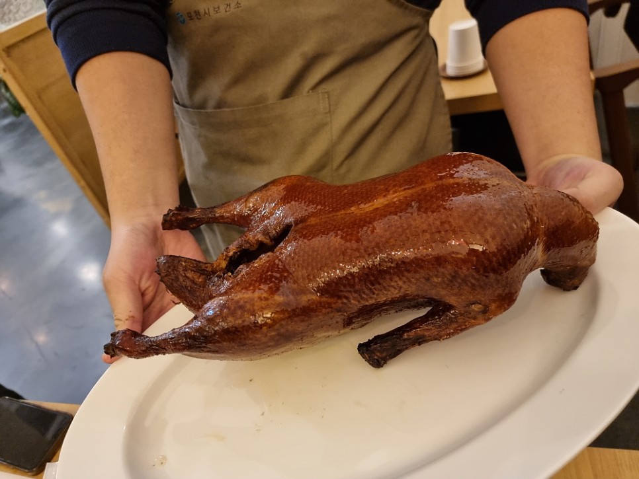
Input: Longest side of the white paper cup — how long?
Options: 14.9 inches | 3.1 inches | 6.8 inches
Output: 3.1 inches
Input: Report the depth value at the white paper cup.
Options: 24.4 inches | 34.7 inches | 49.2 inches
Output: 34.7 inches
